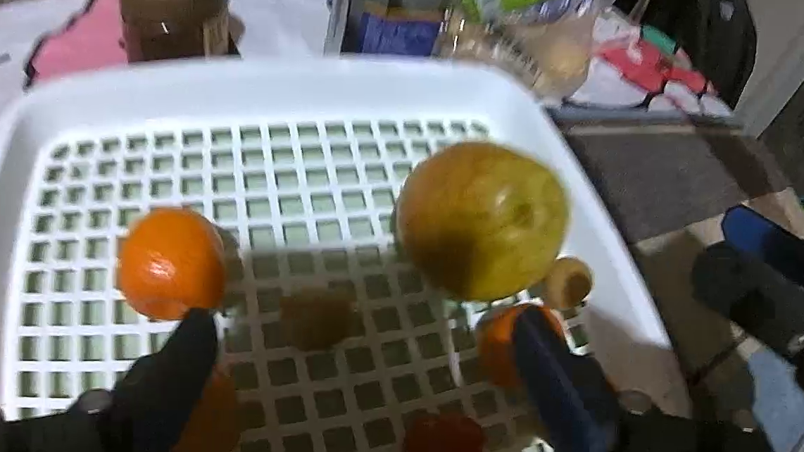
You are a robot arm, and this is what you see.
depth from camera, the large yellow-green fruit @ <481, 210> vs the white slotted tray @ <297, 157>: closer
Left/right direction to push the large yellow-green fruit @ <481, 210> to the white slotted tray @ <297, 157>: left.
